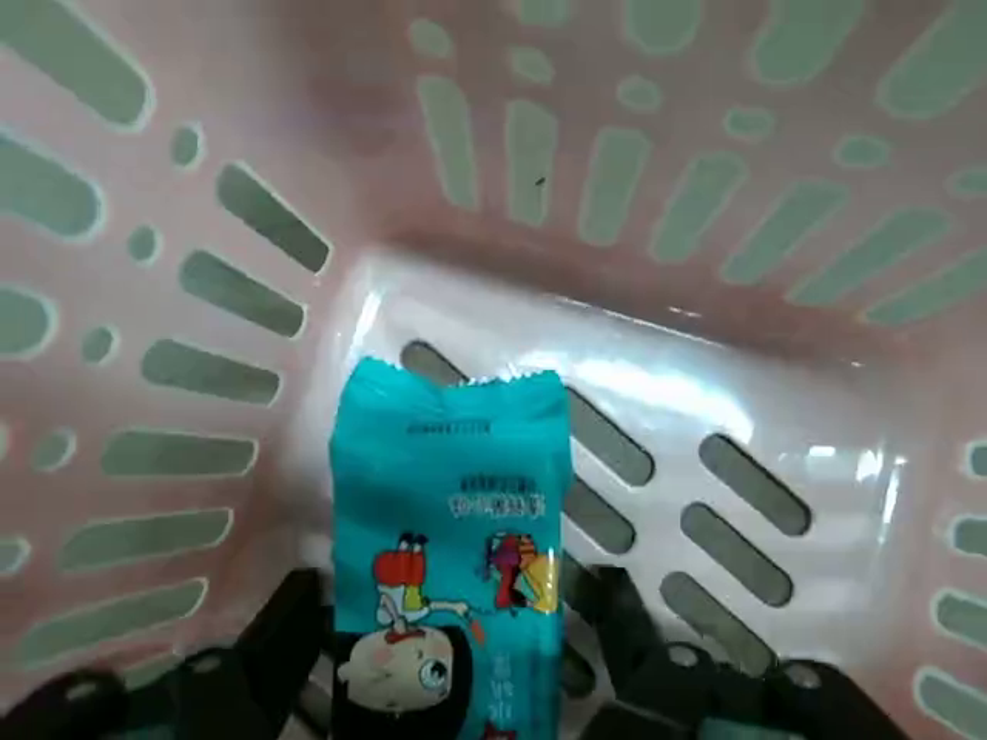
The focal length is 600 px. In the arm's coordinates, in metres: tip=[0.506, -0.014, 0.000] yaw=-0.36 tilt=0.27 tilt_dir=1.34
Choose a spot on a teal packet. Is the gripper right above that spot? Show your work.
Teal packet: pixel (449, 540)
Spot straight below the gripper: (462, 581)
Error right in the picture ≈ 0.001 m
Error up in the picture ≈ 0.015 m
Picture right, in the arm's axes = (cos(yaw), sin(yaw)) = (cos(-0.36), sin(-0.36)) = (0.936, -0.352)
Picture up, in the arm's axes = (-sin(yaw), cos(yaw)) = (0.352, 0.936)
Move = error right × picture right + error up × picture up = 0.001 × (0.936, -0.352) + 0.015 × (0.352, 0.936) = (0.006, 0.014) m
Goal = tip + move = (0.506, -0.014) + (0.006, 0.014) = (0.512, 0.000) m
Length of the move = √(0.006² + 0.014²) = 0.015 m
Lined up (within 0.02 m)? 0.015 < 0.02, so yes
